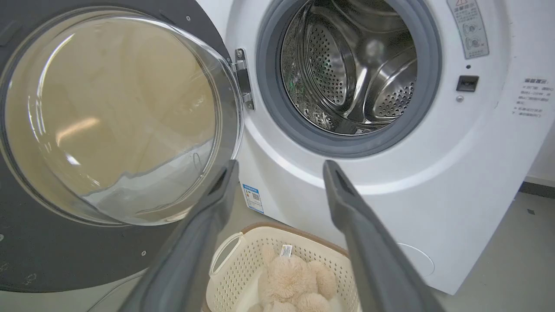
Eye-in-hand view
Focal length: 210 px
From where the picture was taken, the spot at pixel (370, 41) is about 64.6 cm away.
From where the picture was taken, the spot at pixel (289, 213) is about 63.8 cm away.
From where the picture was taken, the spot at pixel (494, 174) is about 29.8 cm away.
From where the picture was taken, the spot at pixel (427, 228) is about 40.2 cm away.
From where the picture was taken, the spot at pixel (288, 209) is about 62.9 cm away.
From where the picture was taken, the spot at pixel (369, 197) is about 44.2 cm away.
